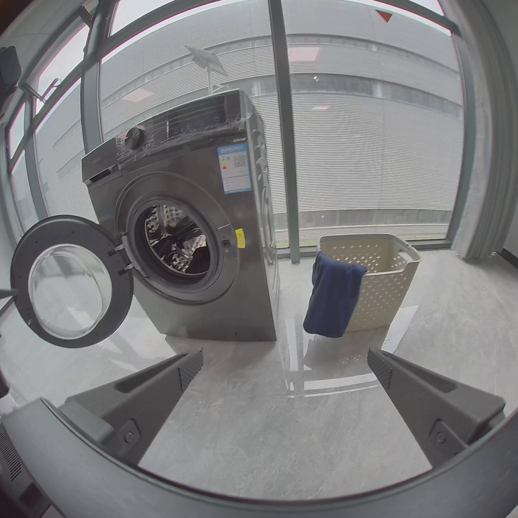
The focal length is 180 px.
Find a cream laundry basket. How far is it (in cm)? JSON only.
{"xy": [390, 261], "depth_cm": 74.7}
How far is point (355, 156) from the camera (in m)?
1.01
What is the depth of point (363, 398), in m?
0.47
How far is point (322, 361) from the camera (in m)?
0.61
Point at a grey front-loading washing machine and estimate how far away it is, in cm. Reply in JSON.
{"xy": [179, 186], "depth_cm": 39.5}
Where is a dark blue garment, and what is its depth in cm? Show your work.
Position in the image: (336, 281)
Opposite edges: (312, 291), (356, 304)
Apparent size = √((356 - 312)² + (304 - 291)²) = 46 px
True size ≈ 15.1 cm
Depth = focal length · true size / apparent size = 180 · 15.1 / 46 = 59.1 cm
